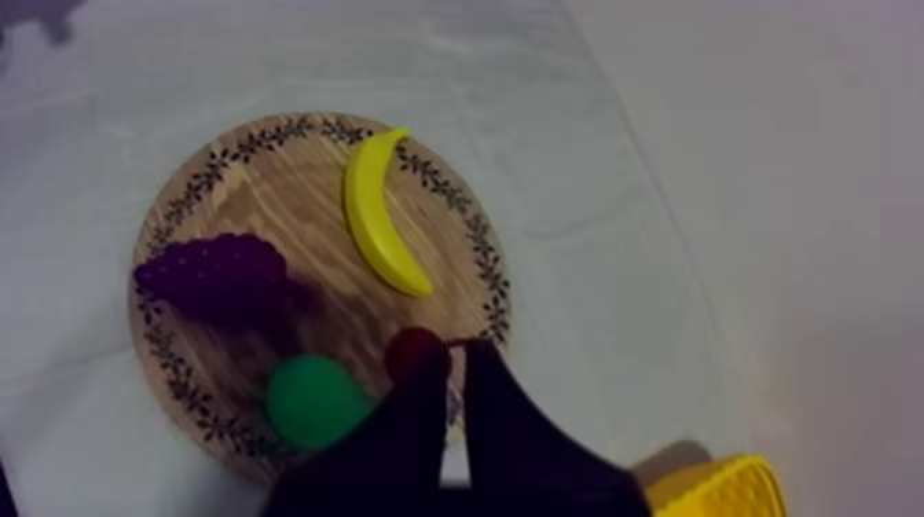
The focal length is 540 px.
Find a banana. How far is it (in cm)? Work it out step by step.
Position in the image: (378, 213)
Opposite edges: (371, 136), (394, 287)
Span in the image = sqrt((394 - 371)^2 + (287 - 136)^2) = 153 px
Actual span: about 12.5 cm
Depth = focal length * actual span / span in the image = 540 * 12.5 / 153 = 44.1 cm
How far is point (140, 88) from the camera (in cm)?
37.8
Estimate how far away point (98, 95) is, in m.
0.36
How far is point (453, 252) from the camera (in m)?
0.45
